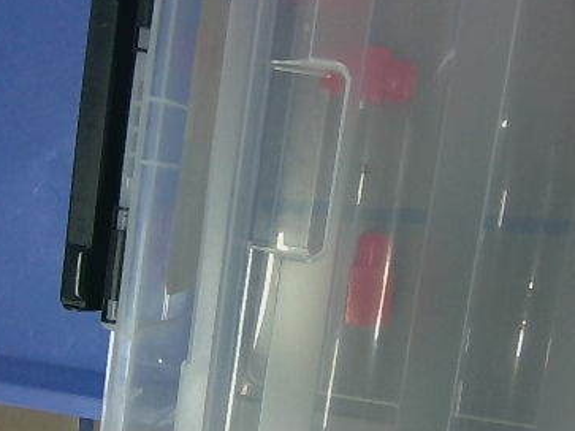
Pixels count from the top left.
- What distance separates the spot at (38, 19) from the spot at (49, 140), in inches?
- approximately 3.1 inches
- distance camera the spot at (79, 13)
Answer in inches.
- approximately 19.7 inches
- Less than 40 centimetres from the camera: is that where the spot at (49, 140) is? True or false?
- false
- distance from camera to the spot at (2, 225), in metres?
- approximately 0.513 metres
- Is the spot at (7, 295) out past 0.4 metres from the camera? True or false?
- true
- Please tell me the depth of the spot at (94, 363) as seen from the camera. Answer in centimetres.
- approximately 50.8 centimetres
